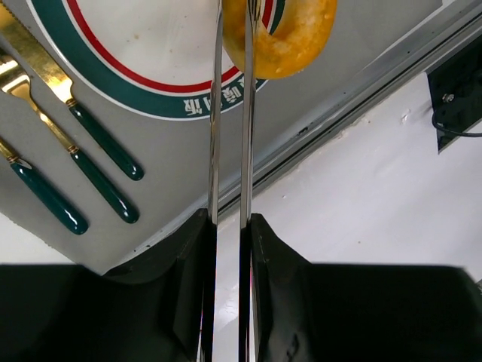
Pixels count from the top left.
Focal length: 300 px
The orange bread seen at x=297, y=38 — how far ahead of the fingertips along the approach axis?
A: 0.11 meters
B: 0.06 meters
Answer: A
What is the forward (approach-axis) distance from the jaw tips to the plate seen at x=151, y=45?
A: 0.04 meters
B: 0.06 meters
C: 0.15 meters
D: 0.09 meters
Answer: C
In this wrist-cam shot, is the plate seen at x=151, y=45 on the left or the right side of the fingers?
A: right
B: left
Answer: B
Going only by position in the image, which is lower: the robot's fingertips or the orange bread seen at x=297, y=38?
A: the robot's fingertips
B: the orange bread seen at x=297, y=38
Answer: A
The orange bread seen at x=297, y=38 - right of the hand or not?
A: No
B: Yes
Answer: B
